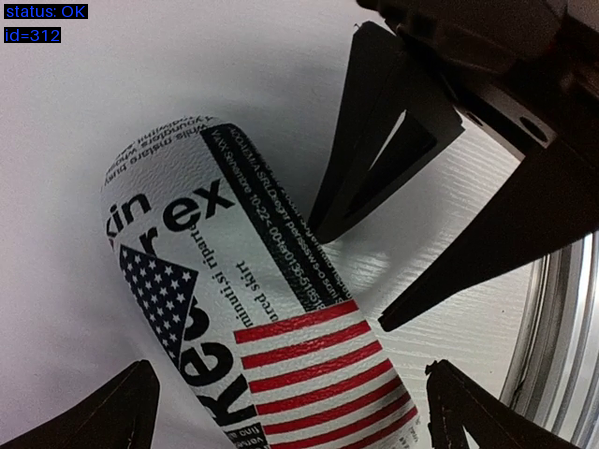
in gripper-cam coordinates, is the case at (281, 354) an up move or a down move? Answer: up
